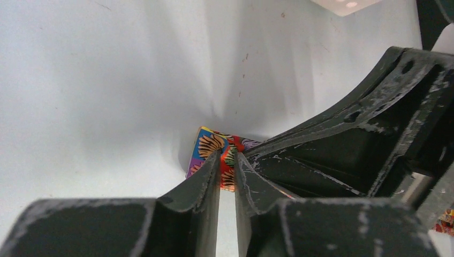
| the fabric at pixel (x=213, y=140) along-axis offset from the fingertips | 1.5cm. |
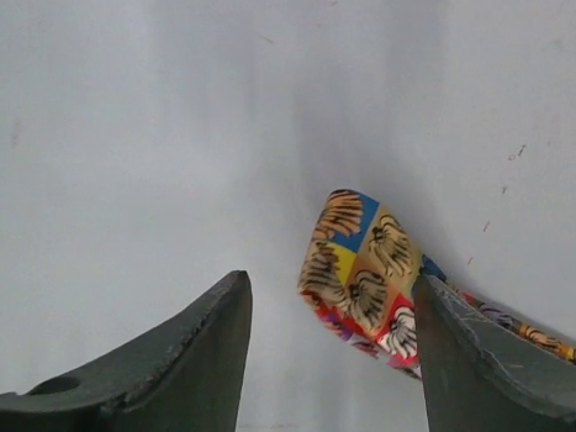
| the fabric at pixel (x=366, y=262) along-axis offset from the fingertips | 1.0cm. |
